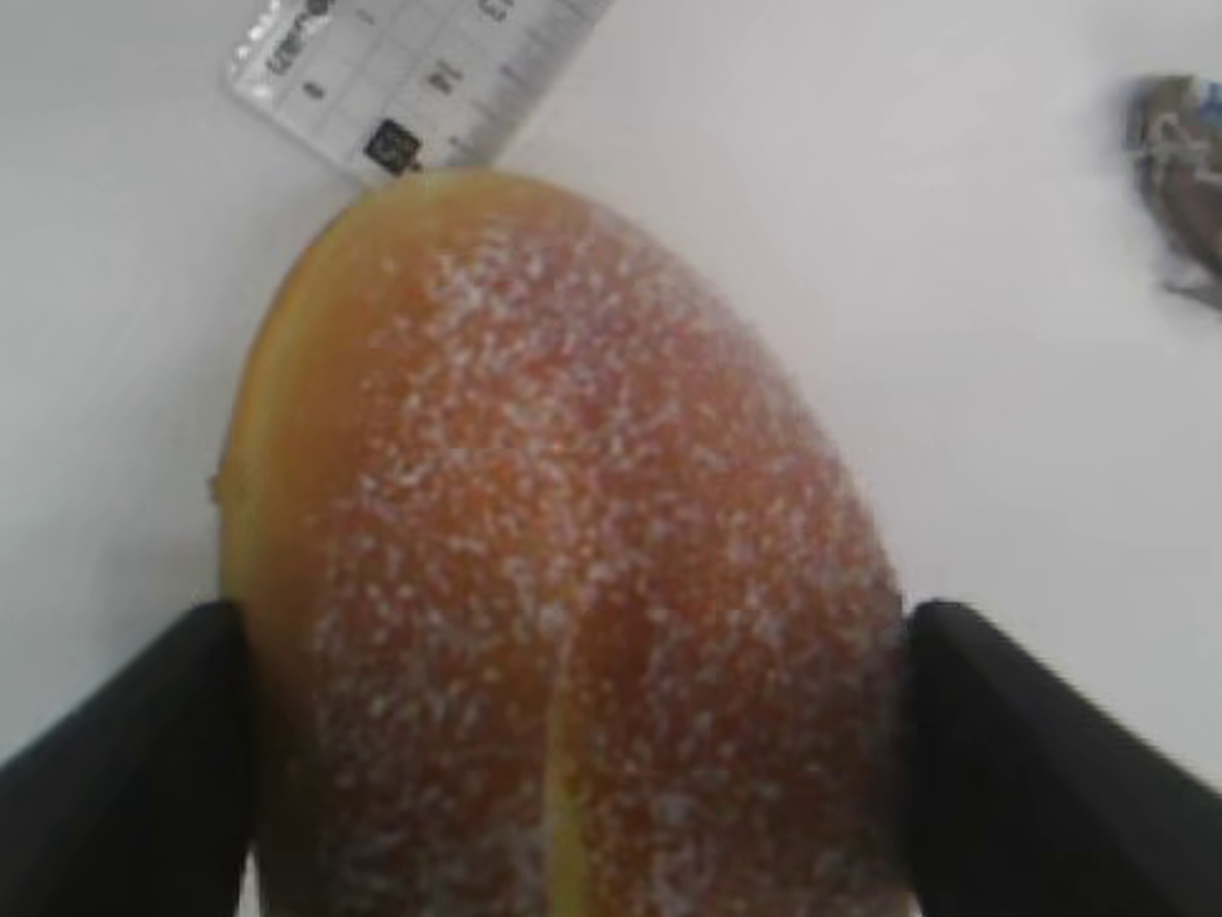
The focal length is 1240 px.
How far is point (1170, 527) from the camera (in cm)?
16.1
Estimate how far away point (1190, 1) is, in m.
0.146
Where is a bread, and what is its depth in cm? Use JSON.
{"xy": [558, 573], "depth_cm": 9.6}
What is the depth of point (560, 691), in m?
0.095
